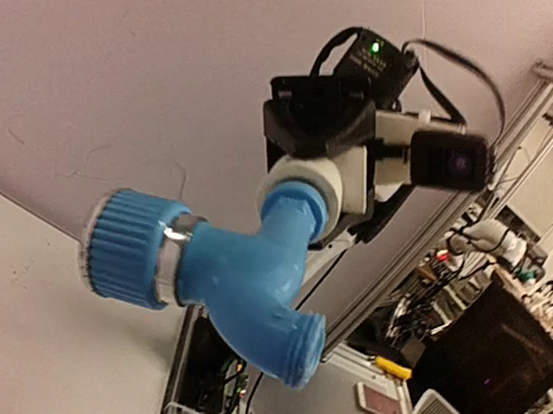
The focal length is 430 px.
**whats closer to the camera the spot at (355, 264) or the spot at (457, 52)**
the spot at (457, 52)

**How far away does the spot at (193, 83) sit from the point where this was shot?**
66.6 cm

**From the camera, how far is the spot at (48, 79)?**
65.2 cm

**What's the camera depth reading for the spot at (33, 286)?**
59.8 cm

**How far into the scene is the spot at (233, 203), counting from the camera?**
75.2 cm

